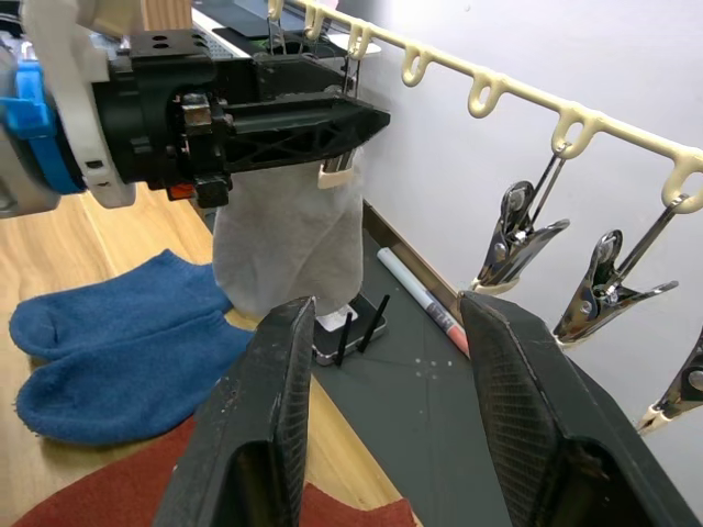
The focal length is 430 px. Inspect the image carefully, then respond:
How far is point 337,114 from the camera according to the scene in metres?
0.167

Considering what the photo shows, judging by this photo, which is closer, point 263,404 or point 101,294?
point 263,404

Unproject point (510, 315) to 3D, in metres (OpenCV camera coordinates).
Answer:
(0.029, 0.010, 0.081)

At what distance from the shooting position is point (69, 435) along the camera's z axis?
25.4 cm

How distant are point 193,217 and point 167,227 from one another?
2.9cm

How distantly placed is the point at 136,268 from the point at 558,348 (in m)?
0.385

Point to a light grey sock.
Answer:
(288, 243)

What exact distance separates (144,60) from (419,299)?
1153mm

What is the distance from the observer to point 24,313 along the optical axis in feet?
0.988

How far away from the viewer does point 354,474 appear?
0.284 meters

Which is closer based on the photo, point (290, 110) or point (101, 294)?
point (290, 110)

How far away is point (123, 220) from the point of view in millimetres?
428

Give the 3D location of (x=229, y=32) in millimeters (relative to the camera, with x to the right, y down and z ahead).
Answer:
(-305, -556, 1015)

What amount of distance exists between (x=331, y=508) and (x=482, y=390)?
214 mm

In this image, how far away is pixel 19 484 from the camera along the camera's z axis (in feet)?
0.802

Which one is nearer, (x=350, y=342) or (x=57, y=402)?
(x=57, y=402)

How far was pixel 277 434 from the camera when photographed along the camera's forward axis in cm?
6.0

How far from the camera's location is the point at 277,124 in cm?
15.8
